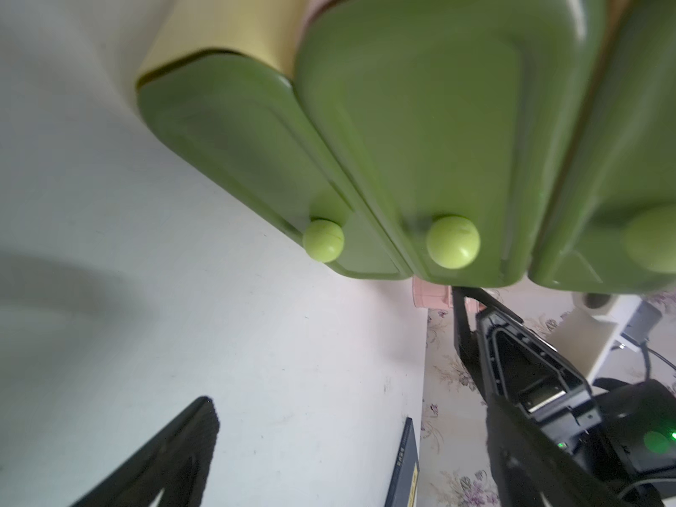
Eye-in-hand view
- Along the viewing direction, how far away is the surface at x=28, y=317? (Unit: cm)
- From the viewpoint of this photo, the surface at x=28, y=317 is 9.6 cm away.
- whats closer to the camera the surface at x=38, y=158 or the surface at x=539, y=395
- Of the surface at x=38, y=158 and the surface at x=539, y=395, the camera is closer to the surface at x=38, y=158.
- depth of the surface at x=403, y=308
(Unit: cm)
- As far as I can tell, the surface at x=403, y=308 is 47.2 cm from the camera.
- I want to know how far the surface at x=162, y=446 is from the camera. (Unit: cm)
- The range from the camera to the surface at x=162, y=446 is 7.3 cm.
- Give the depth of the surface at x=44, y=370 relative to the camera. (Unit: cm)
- From the lens, the surface at x=44, y=370 is about 9.9 cm away.
